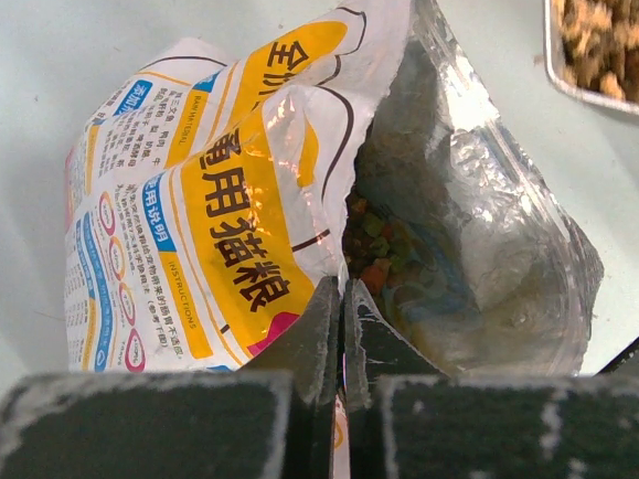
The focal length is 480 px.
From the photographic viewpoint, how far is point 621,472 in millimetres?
29

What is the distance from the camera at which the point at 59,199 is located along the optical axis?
0.392 m

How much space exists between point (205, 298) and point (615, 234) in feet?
1.582

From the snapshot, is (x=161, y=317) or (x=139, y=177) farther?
(x=139, y=177)

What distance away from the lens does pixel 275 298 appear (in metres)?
0.159

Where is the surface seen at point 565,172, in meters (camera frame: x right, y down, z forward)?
(0.263, -0.071, 0.488)

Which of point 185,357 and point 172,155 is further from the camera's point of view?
point 172,155

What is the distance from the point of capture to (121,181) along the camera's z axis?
220mm

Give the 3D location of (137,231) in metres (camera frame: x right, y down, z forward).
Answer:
(-0.075, -0.003, 0.201)

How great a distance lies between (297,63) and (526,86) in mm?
399

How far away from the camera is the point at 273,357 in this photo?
0.087m

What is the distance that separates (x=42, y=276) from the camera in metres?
0.381

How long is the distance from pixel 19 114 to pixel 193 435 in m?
0.444

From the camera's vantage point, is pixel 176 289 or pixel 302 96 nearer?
pixel 302 96

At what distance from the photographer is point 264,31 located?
17.41 inches

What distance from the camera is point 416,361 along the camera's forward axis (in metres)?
0.085

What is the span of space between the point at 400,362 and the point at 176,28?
427mm

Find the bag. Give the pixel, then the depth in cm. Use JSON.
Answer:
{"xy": [212, 187], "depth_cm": 16.7}
